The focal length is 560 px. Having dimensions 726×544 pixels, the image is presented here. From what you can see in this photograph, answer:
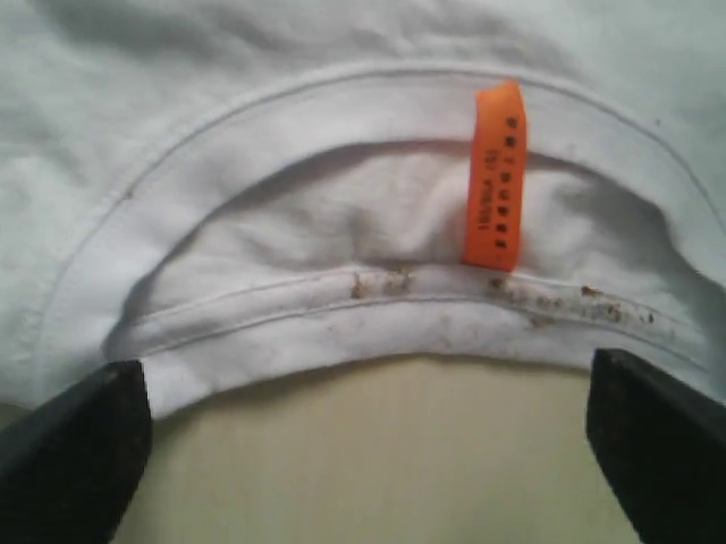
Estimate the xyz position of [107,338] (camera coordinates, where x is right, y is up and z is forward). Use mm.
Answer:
(-58, -21, 128)

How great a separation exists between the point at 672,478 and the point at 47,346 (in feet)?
0.403

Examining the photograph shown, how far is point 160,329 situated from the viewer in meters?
0.134

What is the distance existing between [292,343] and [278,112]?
0.189ft

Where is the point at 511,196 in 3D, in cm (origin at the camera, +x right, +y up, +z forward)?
(3.6, 1.2, 13.4)

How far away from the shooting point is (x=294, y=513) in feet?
0.510

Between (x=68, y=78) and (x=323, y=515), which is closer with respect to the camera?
(x=68, y=78)

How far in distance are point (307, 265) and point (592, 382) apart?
7.1 cm

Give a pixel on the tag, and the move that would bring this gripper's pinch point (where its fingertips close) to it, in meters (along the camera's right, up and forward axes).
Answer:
(498, 176), offset (0.030, 0.048, 0.010)

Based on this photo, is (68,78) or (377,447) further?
(377,447)

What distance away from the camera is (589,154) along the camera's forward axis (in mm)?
147

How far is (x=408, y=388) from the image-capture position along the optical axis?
157mm

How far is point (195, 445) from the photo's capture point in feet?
0.485

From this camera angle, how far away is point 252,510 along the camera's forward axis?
0.502 ft

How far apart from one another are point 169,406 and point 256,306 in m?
0.032

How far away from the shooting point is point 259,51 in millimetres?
131

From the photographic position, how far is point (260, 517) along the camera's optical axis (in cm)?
15.4
